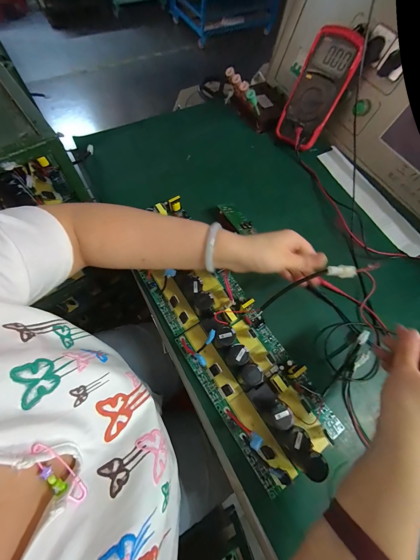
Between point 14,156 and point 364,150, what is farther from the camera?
point 364,150

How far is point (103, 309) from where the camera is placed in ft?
2.744

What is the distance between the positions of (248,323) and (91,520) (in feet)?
0.934

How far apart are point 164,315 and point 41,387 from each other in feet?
0.684

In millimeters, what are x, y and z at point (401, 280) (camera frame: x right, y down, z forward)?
(419, 1, 511)

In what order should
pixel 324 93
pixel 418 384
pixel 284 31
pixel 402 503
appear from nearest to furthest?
1. pixel 402 503
2. pixel 418 384
3. pixel 324 93
4. pixel 284 31

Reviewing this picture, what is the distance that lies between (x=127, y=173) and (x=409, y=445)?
613mm

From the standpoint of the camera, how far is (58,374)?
0.204m

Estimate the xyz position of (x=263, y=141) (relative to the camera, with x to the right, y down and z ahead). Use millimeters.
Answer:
(135, -347, 586)

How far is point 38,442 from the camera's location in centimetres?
18.4

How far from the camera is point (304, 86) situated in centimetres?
50.4

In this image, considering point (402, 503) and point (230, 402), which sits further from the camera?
point (230, 402)

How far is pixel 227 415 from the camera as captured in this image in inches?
13.30

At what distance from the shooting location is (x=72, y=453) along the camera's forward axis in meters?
0.204

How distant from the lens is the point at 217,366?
1.118 ft

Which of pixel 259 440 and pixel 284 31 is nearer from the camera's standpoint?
pixel 259 440

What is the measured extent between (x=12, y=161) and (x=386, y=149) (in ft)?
2.198

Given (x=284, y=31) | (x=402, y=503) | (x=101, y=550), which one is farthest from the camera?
(x=284, y=31)

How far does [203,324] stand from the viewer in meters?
0.374

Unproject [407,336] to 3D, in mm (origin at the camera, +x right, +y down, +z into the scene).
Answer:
(235, 67, 277)

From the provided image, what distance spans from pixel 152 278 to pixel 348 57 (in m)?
0.564

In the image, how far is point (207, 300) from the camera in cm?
35.1

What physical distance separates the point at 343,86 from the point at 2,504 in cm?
74.4
